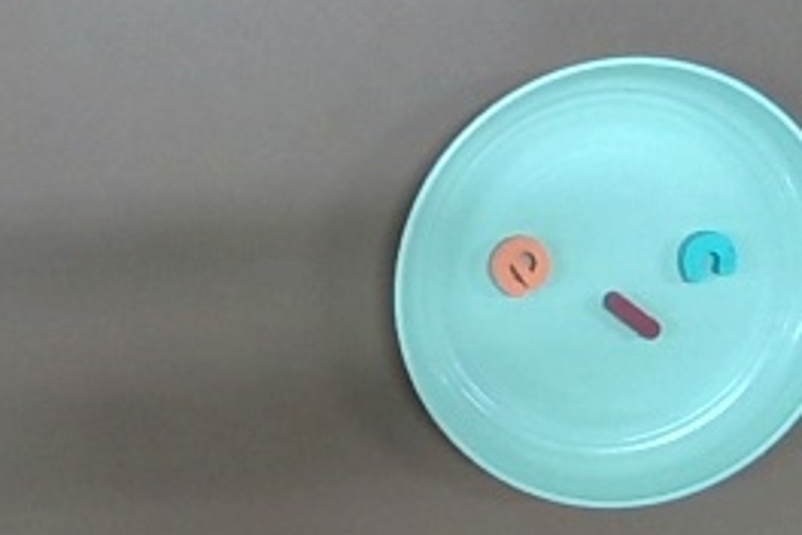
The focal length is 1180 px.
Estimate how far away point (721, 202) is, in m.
0.51
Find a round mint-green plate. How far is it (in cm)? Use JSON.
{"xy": [627, 250], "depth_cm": 51.8}
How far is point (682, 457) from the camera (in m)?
0.53
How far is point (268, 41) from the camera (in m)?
0.51
